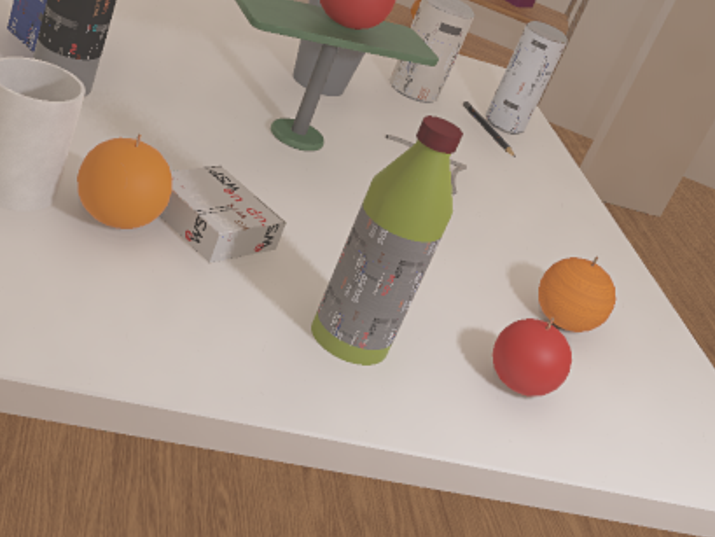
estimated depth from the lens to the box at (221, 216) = 89 centimeters
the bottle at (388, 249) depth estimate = 79 centimeters
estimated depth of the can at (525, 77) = 133 centimeters
